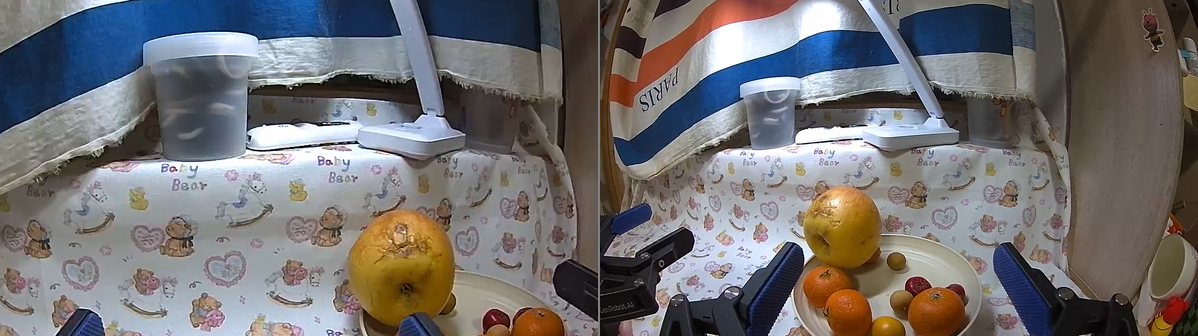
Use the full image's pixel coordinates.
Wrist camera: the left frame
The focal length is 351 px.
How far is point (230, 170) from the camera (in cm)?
28.5
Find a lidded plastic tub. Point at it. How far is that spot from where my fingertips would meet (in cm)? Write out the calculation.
Where the fingertips would meet: pixel (247, 302), depth ≈ 13.1 cm
Lidded plastic tub: pixel (202, 95), depth ≈ 27.5 cm
Forward = object depth − fingertip depth = 27.5 − 13.1 = 14.4 cm
Right of the fingertips ≈ -3.7 cm
Down from the fingertips ≈ -13.0 cm
Straight-line distance = √(forward² + right² + down²) = √(14.4² + (-3.7)² + (-13.0)²) = 19.7 cm
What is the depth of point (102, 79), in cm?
24.4
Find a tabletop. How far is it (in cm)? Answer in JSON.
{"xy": [192, 286], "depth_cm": 30.2}
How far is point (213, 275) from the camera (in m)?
0.304
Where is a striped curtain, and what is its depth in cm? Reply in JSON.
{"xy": [21, 1], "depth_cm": 19.4}
